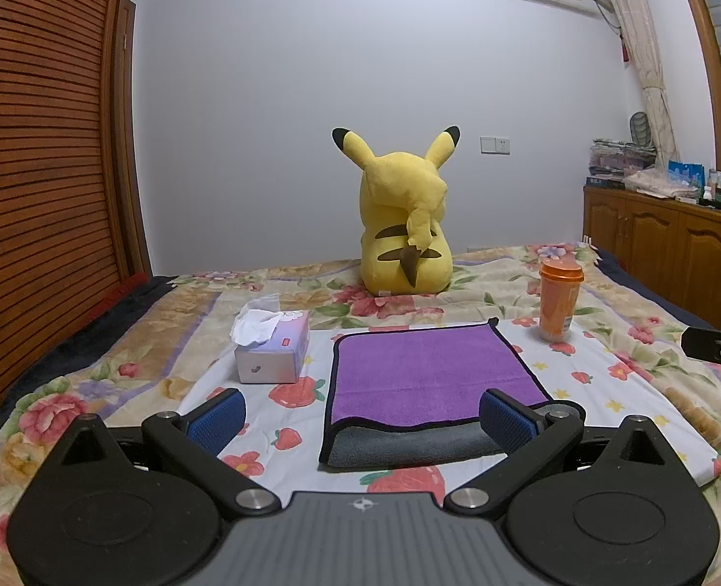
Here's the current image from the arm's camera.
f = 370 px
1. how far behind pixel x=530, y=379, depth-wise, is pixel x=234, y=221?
1.37 meters.
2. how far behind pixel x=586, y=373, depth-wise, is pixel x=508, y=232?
1.45 meters.
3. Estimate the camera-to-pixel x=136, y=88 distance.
1.56 meters.
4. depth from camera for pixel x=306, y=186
1.81 meters.
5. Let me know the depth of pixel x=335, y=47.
1.57 meters.
